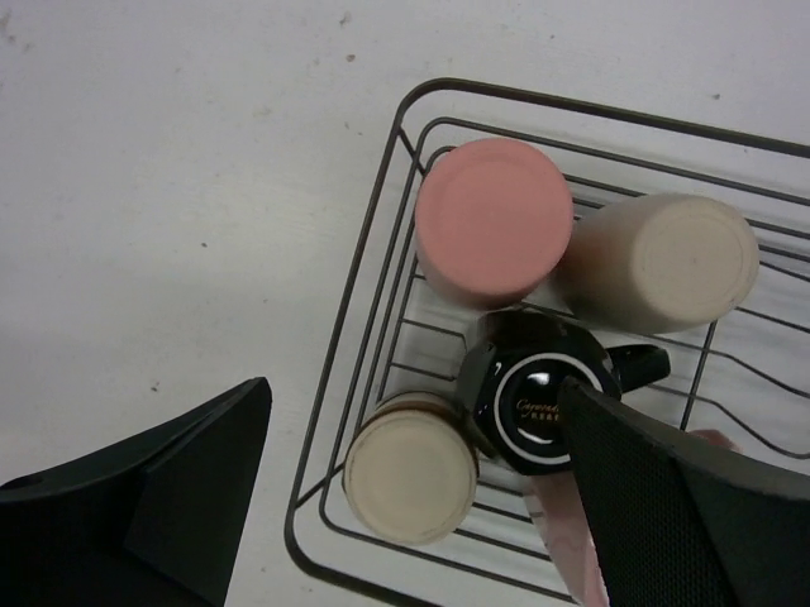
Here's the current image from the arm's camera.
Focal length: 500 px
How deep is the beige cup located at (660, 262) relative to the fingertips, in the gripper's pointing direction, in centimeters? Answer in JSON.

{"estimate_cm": 6.4}

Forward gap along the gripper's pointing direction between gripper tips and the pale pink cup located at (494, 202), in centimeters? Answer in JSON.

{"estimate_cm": 6.9}

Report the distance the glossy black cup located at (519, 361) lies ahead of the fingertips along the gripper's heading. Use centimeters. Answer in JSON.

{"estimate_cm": 3.4}

